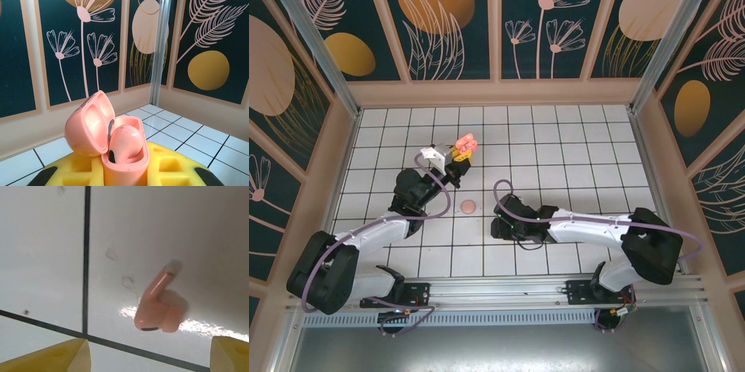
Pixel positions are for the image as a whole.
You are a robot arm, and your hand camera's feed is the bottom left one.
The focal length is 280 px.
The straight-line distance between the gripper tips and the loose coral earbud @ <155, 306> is 1.8 inches.
